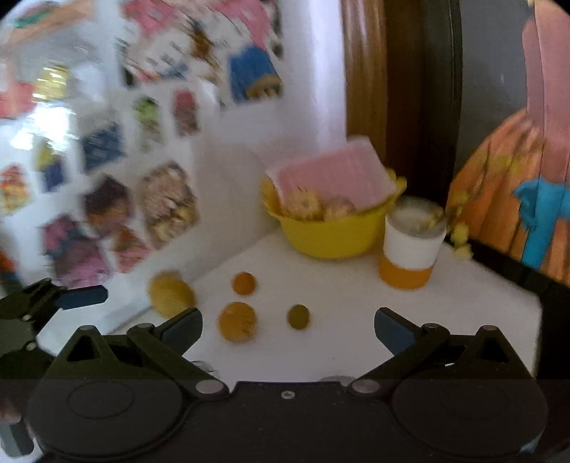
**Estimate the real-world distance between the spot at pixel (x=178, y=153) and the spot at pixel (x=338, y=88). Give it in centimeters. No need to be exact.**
That's roughly 29 centimeters.

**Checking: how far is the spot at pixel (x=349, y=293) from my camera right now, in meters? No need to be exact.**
Estimated at 0.34 meters.

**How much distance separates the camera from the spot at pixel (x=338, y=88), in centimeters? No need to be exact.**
It's about 42 centimeters away.

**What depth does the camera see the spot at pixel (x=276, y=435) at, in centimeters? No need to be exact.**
4 centimeters.

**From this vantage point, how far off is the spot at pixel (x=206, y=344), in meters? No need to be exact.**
I'd say 0.29 meters.

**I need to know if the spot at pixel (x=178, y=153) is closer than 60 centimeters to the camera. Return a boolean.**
True

